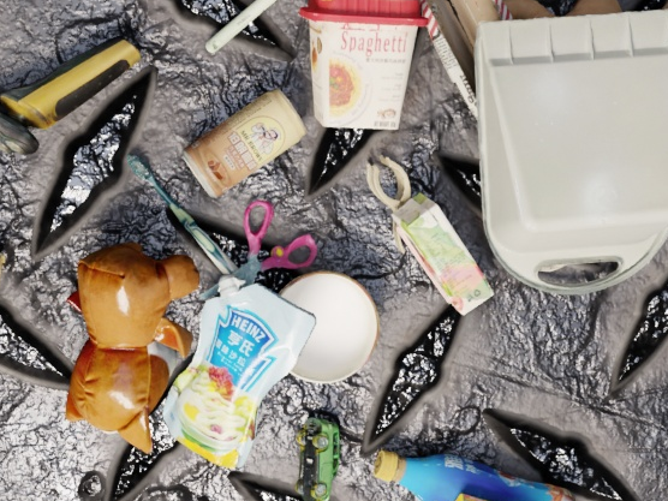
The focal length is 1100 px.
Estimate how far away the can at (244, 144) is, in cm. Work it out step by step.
Edges: (194, 177), (295, 108)
Physical span across the line of sight ≈ 12.1 cm
Span in pixels = √((295 - 194)² + (177 - 108)²) = 122 px
Distance from the camera = focal length · physical span / span in pixels = 1100 · 12.1 / 122 = 109.1 cm
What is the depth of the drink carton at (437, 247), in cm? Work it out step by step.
Edges: (406, 202), (476, 307)
Physical span across the line of sight ≈ 12.9 cm
Span in pixels = √((476 - 406)² + (307 - 202)²) = 126 px
Distance from the camera = focal length · physical span / span in pixels = 1100 · 12.9 / 126 = 112.6 cm
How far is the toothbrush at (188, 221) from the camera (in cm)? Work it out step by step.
Edges: (129, 155), (231, 273)
Physical span across the line of sight ≈ 15.8 cm
Span in pixels = √((231 - 129)² + (273 - 155)²) = 156 px
Distance from the camera = focal length · physical span / span in pixels = 1100 · 15.8 / 156 = 111.4 cm
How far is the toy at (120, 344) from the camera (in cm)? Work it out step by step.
Edges: (185, 255), (139, 450)
Physical span across the line of sight ≈ 19.7 cm
Span in pixels = √((185 - 139)² + (450 - 255)²) = 200 px
Distance from the camera = focal length · physical span / span in pixels = 1100 · 19.7 / 200 = 108.3 cm
